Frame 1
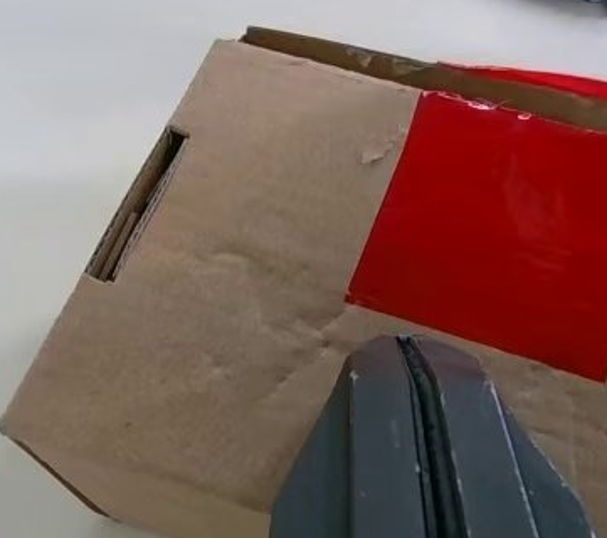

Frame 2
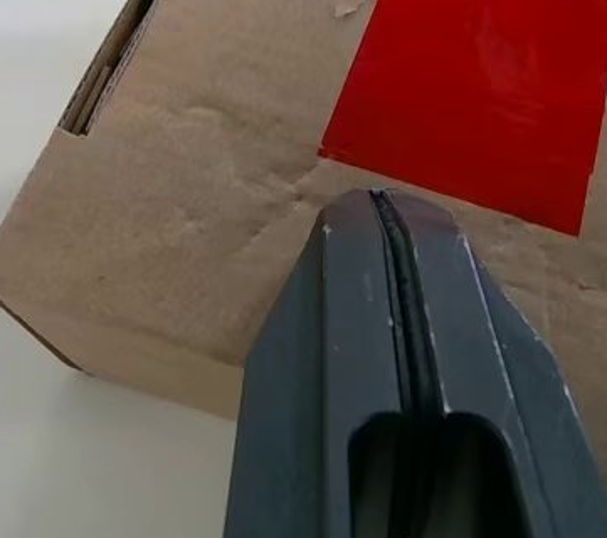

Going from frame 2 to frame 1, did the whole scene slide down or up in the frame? down
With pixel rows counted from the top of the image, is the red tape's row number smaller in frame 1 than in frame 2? no
